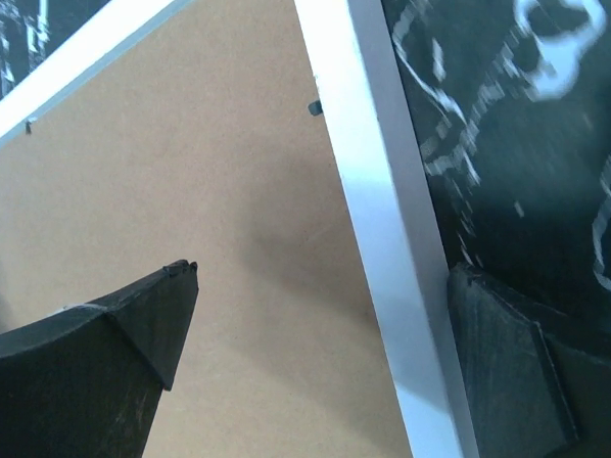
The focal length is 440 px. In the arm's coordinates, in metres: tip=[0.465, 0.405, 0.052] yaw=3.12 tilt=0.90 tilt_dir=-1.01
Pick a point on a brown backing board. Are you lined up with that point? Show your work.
Brown backing board: at (173, 167)
Going straight down, the gripper lands at: (353, 256)
Error right in the picture ≈ -0.103 m
Error up in the picture ≈ 0.032 m
Picture right, in the arm's axes = (cos(yaw), sin(yaw)) = (cos(3.12), sin(3.12)) = (-1.000, 0.022)
Picture up, in the arm's axes = (-sin(yaw), cos(yaw)) = (-0.022, -1.000)
Move = error right · picture right + error up · picture up = -0.103 · (-1.000, 0.022) + 0.032 · (-0.022, -1.000) = (0.102, -0.034) m
New position = tip + move = (0.465, 0.405) + (0.102, -0.034) = (0.567, 0.371) m
Distance to move = √(0.102² + (-0.034)²) = 0.108 m
Lined up (within 0.02 m)? 0.108 ≥ 0.02, so no
